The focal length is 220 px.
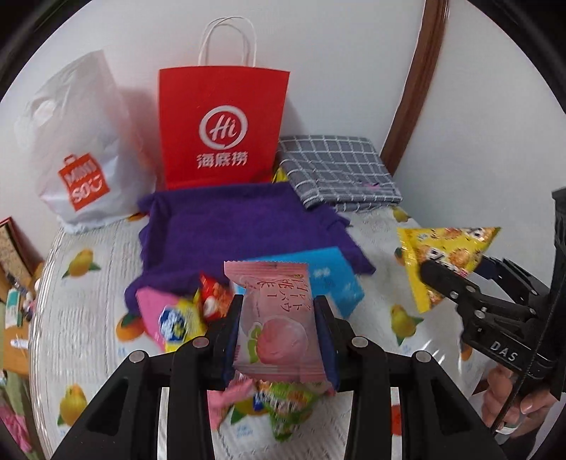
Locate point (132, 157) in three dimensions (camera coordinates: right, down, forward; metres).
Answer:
(-0.251, -0.150, 0.288)

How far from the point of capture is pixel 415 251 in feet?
0.482

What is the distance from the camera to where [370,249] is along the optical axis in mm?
404

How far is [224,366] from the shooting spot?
0.068m

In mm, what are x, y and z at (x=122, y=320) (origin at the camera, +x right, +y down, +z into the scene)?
(-208, 100, 222)

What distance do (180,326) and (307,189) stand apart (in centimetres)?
33.4

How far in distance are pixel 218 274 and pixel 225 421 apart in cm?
18.2

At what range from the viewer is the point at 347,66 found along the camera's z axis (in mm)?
395

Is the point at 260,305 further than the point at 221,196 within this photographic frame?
No

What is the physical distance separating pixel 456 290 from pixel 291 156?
443 mm

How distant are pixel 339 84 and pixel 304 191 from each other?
1.081 feet

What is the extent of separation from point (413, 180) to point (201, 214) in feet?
2.186

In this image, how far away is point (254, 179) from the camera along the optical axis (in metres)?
0.439

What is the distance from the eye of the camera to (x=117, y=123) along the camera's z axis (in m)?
0.230

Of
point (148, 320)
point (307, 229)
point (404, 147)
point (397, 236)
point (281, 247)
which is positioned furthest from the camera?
point (404, 147)

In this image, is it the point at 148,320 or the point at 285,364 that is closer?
the point at 285,364

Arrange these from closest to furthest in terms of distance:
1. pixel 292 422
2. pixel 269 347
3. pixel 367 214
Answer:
pixel 269 347, pixel 292 422, pixel 367 214

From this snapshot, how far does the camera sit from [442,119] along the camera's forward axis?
1.429 feet

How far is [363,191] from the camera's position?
47.3cm

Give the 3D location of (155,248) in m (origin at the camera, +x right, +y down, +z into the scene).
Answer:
(-0.186, 0.005, 0.290)

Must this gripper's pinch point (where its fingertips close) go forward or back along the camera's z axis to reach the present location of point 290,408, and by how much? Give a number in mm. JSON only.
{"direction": "forward", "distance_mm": 30}

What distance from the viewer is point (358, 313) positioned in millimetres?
299

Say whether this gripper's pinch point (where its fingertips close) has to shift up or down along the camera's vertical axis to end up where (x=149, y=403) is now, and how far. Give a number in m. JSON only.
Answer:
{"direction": "down", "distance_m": 0.017}

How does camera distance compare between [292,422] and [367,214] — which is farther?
[367,214]

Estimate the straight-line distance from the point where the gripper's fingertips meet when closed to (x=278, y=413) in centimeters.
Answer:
12.9

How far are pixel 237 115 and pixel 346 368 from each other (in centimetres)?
38.3

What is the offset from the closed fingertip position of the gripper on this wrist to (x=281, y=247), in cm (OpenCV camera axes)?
(0.4, -3.1, 23.0)
